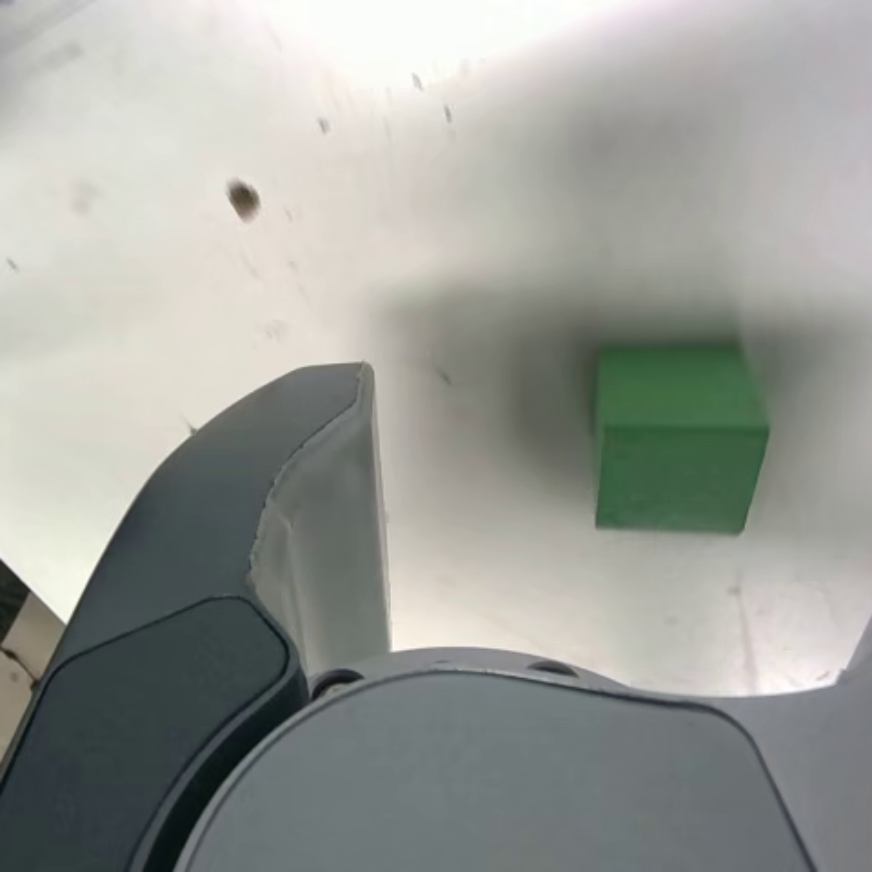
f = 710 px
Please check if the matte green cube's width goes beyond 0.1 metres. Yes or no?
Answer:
No.
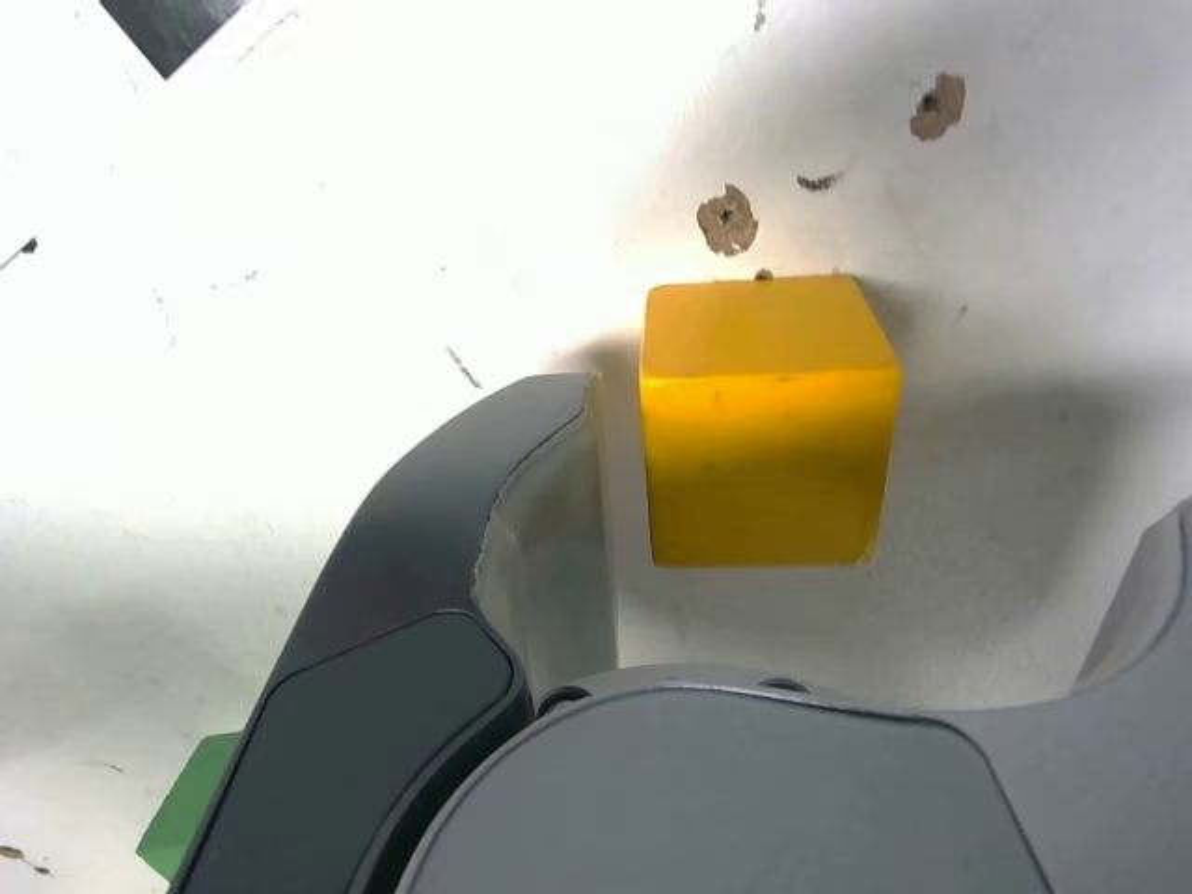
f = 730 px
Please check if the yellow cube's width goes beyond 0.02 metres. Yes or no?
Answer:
Yes.
